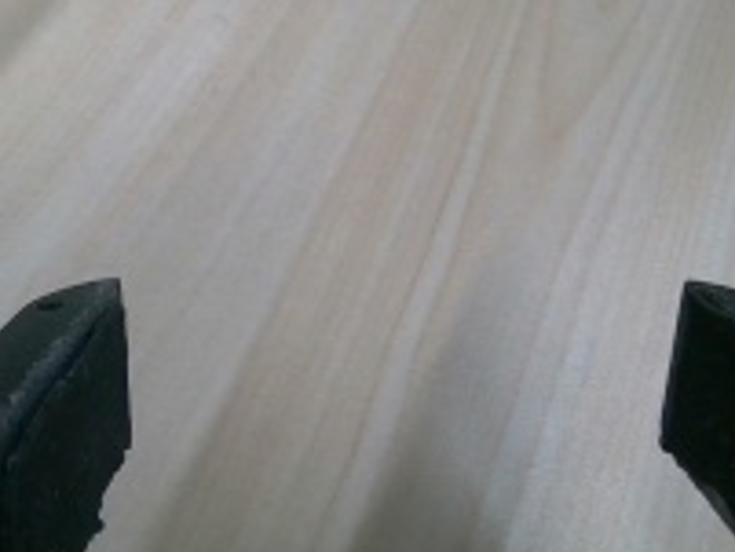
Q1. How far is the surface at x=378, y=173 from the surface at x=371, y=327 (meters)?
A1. 0.032

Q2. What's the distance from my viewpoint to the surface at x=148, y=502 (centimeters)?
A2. 12.3

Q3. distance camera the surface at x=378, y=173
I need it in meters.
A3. 0.155

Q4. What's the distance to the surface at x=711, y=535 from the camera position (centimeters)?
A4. 13.8

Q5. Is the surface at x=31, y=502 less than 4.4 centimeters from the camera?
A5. no

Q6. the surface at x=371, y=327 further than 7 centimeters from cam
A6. yes

